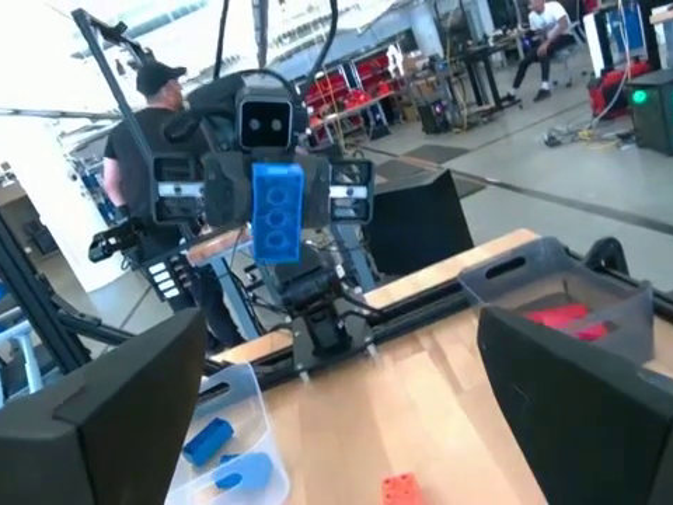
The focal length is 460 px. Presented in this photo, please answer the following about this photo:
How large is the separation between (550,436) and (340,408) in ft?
1.719

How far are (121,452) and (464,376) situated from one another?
534mm

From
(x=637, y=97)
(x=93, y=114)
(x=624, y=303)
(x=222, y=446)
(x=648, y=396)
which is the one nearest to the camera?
(x=648, y=396)

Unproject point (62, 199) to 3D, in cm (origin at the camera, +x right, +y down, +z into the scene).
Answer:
(-286.7, -55.1, 454.5)

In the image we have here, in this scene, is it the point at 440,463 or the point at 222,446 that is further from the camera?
the point at 222,446

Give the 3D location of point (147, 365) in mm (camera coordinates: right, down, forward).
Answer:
(-31, 18, 71)

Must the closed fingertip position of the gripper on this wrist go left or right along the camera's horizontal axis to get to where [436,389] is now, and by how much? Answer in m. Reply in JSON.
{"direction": "right", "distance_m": 0.115}

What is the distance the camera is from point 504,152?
177.88 inches

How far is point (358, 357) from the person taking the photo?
2.208ft

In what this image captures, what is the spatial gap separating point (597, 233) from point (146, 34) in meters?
4.388

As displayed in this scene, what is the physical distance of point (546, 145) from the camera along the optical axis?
423.8 centimetres

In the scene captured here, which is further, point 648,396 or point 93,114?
point 93,114

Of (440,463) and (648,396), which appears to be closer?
(648,396)

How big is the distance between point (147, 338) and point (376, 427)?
0.489m

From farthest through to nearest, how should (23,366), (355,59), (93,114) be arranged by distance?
(355,59) → (93,114) → (23,366)

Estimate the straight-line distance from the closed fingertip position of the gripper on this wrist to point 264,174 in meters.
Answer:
0.201

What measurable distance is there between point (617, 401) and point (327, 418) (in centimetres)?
53.9

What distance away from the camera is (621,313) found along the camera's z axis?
450mm

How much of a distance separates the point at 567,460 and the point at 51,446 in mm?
80

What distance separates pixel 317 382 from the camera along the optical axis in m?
0.654

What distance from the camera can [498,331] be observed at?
0.331 feet

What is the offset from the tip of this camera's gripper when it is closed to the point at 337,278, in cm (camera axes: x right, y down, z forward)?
(-0.4, 2.0, 56.6)

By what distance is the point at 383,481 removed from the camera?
44.4 centimetres

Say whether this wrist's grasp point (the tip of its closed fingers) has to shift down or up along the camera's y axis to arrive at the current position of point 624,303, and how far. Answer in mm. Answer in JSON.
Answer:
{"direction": "down", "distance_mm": 31}

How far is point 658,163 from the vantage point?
2.997m

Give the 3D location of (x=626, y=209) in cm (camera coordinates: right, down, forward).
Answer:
(160.4, -23.9, 259.9)

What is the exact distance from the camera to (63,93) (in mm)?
4339
